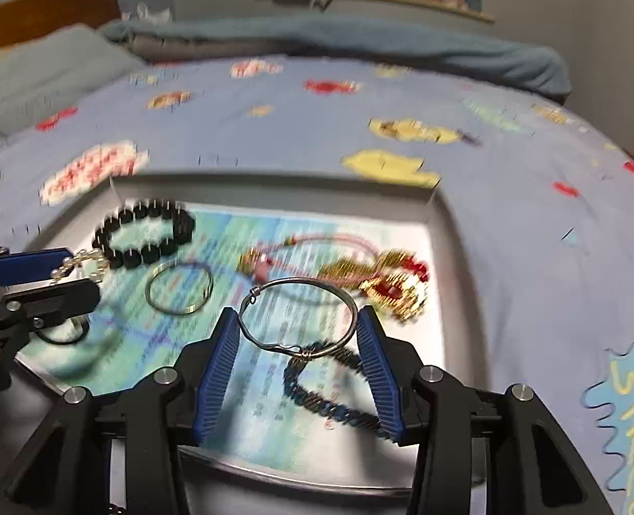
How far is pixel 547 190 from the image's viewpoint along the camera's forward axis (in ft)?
0.94

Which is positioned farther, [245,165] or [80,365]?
[245,165]

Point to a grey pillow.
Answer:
[44,73]

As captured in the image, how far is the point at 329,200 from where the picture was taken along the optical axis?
233 mm

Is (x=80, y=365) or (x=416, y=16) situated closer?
(x=80, y=365)

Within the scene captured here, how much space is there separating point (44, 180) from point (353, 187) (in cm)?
41.7

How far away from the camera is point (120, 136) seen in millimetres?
401

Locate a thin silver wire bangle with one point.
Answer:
[306, 281]

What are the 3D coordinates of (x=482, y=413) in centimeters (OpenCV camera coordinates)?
(4.4, 4.1, 6.7)

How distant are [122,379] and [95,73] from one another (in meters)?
1.05

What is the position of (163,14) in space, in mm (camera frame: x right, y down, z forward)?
(-942, -1525, 1363)

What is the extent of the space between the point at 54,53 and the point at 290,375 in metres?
1.21

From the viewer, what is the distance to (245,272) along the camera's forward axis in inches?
7.86

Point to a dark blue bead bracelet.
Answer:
(330, 385)

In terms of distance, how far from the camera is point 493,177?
30.3 centimetres

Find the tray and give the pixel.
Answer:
(279, 183)

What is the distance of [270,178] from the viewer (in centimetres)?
23.1

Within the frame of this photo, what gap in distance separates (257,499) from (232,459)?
0.02 m

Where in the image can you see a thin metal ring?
[179, 288]

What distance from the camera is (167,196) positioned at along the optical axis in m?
0.25

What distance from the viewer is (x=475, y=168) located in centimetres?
31.9

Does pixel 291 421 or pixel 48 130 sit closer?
pixel 291 421
